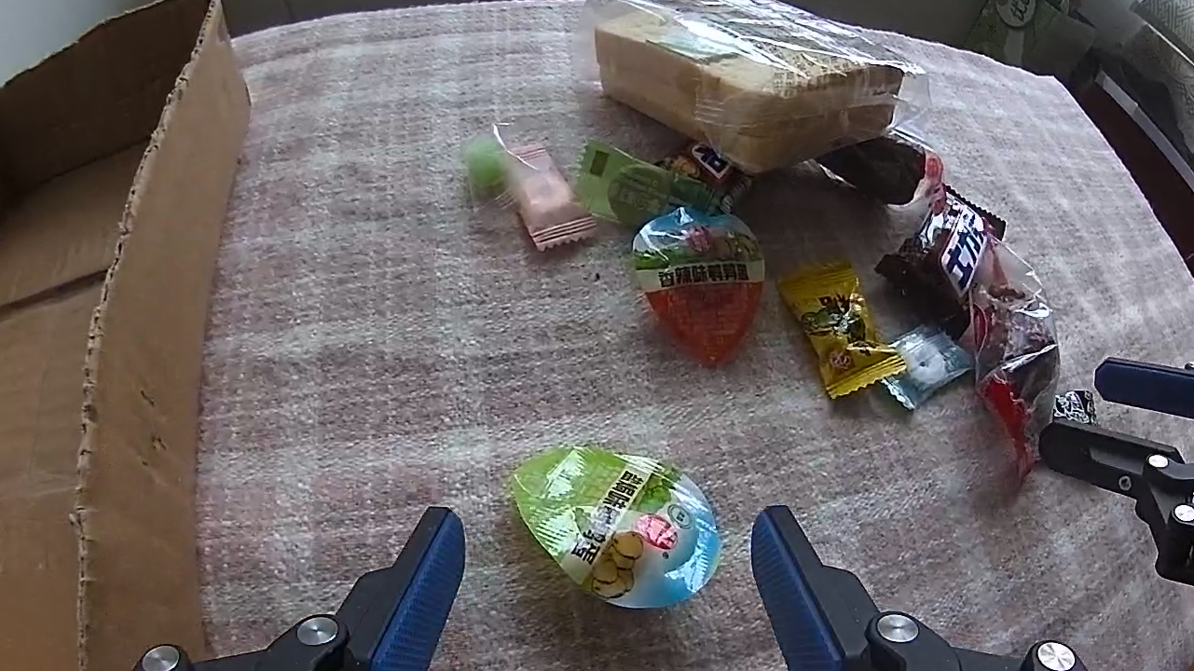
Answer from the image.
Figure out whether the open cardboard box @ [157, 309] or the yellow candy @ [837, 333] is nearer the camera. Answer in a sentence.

In this photo, of the yellow candy @ [837, 333] and the open cardboard box @ [157, 309], the one closer to the camera is the open cardboard box.

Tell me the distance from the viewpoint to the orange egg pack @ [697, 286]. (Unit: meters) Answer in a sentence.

The orange egg pack @ [697, 286] appears at a camera distance of 0.163 meters.

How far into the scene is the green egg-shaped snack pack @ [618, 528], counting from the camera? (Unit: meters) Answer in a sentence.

In this image, the depth of the green egg-shaped snack pack @ [618, 528] is roughly 0.120 meters.

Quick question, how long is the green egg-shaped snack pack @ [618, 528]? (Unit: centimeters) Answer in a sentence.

The true length of the green egg-shaped snack pack @ [618, 528], not its pixel size, is 5.0 centimeters.

